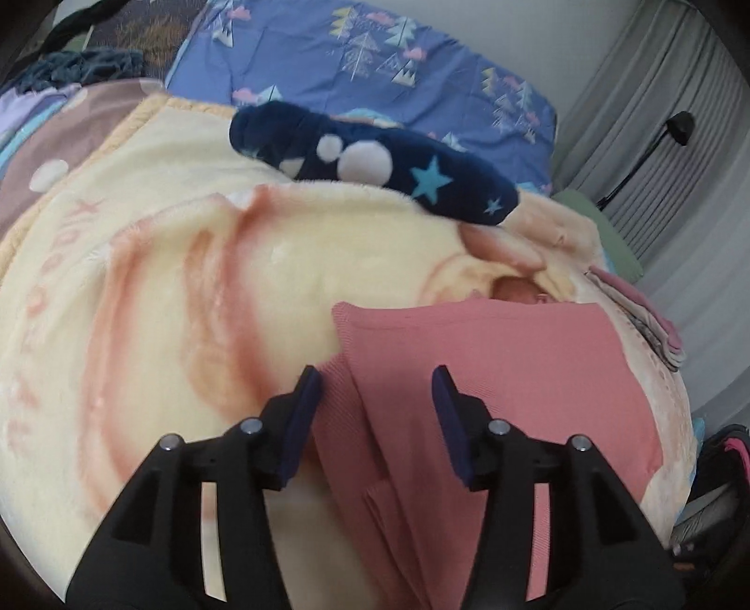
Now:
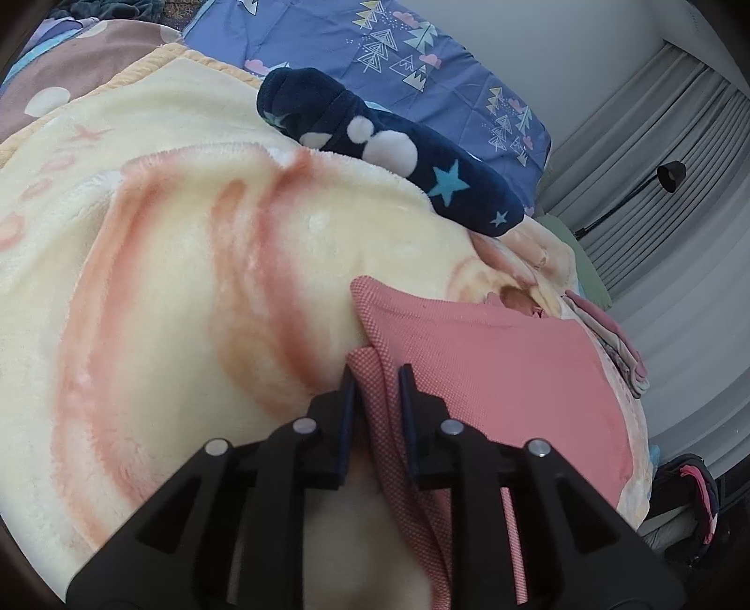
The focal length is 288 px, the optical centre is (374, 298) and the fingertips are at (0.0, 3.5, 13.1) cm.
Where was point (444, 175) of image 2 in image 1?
[424, 173]
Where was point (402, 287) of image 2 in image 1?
[372, 303]
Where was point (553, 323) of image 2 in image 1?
[557, 307]
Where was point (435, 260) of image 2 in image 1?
[408, 266]
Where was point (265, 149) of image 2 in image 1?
[224, 197]
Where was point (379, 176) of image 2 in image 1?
[346, 192]
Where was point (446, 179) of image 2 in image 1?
[427, 177]
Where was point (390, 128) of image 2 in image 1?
[359, 139]
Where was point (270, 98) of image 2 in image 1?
[240, 136]
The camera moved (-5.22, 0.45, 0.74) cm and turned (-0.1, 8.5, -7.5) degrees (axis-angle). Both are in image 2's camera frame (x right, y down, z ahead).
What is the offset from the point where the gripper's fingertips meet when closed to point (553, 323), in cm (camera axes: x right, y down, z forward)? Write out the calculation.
Match in image 1: (557, 307)
Lens distortion: significant, but it mostly cancels in the depth
Corrected for the turn = (557, 307) rotated by (0.1, -8.5, 7.5) degrees = (499, 325)
Shift in x = 499 − 553 = -54 px
Pixels from centre = 499 − 374 = 125 px
Depth = (focal length × move right − pixels from centre × move ahead) ÷ shift = (288 × (-5.22) − 125 × 0.74) ÷ (-54) = (-1503.36 − 92.5) ÷ (-54) = -1595.86 ÷ (-54) = 29.6 cm
Right of the camera ≈ 21.4 cm
Down from the camera ≈ 3.0 cm
Offset = (right, down, depth) − fingertips = (21.4, 3.0, 29.6) − (0.0, 3.5, 13.1) = (21.4, -0.5, 16.5) cm
Between the fingers? no
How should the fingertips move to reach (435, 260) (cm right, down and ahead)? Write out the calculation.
Match in image 1: (408, 266)
Lens distortion: small
Corrected for the turn = (408, 266) rotated by (0.1, -8.5, 7.5) degrees = (369, 268)
Shift in x = 369 − 435 = -66 px
Pixels from centre = 369 − 374 = -5 px
Depth = (focal length × move right − pixels from centre × move ahead) ÷ shift = (288 × (-5.22) − (-5) × 0.74) ÷ (-66) = (-1503.36 − (-3.7)) ÷ (-66) = -1499.66 ÷ (-66) = 22.7 cm
Right of the camera = (x − centre x) × depth ÷ focal length = (435 − 374) × 22.7 ÷ 288 = 4.8 cm
Down from the camera = (y − centre y) × depth ÷ focal length = (260 − 298) × 22.7 ÷ 288 = -3.0 cm
Offset = (right, down, depth) − fingertips = (4.8, -3.0, 22.7) − (0.0, 3.5, 13.1) = (4.8, -6.5, 9.6) cm
Between the fingers? no
